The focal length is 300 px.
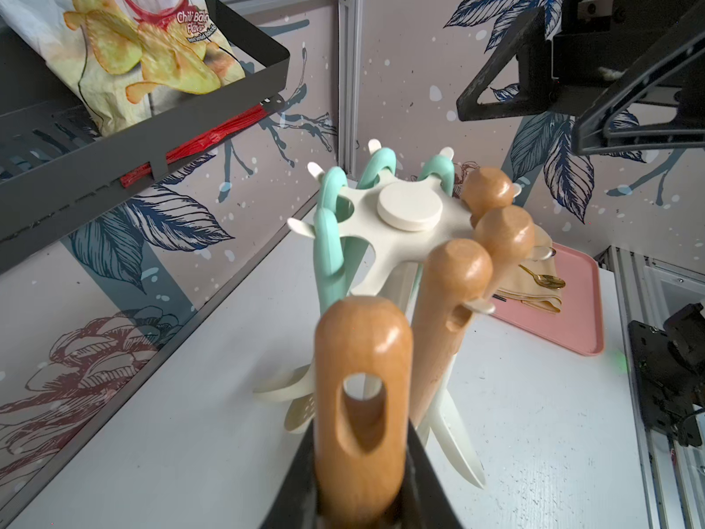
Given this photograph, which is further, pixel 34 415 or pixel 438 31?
pixel 438 31

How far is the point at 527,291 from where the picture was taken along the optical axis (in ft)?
1.992

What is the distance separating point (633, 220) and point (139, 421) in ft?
3.351

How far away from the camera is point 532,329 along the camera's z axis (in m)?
0.555

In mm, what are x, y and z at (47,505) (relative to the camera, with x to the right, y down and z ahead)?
(-372, 276, 373)

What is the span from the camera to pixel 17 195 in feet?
0.591

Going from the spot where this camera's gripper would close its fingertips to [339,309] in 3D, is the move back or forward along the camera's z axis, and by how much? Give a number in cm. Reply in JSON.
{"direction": "back", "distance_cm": 3.6}

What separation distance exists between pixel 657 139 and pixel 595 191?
0.670 meters

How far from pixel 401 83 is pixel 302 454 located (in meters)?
0.793

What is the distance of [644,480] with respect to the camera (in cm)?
41.3

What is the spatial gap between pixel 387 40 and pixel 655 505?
2.904 ft

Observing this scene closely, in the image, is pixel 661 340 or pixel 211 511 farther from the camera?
pixel 661 340

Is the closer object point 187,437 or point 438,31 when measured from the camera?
point 187,437

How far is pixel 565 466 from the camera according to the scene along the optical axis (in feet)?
1.376

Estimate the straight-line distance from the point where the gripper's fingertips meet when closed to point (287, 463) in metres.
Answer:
0.386

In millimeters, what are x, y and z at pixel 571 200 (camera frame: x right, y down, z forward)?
(523, -143, 698)

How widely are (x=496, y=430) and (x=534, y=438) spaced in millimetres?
56

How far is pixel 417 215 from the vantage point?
11.6cm

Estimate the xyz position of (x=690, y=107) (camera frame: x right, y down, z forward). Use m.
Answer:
(0.162, -0.071, 0.139)

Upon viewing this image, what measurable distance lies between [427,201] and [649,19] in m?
0.170

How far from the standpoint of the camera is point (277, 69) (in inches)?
13.21

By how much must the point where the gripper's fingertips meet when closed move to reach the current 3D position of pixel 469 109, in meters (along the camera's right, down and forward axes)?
(0.082, -0.153, 0.113)

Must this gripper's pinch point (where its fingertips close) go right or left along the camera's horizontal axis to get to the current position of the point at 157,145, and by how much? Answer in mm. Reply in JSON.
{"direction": "left", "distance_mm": 163}

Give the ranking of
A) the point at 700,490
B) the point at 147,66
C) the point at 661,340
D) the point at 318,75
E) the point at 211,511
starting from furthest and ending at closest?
the point at 318,75, the point at 661,340, the point at 700,490, the point at 211,511, the point at 147,66

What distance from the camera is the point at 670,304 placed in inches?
24.03

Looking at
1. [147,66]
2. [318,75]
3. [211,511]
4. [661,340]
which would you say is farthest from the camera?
[318,75]

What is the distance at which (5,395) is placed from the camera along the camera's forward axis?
1.193ft
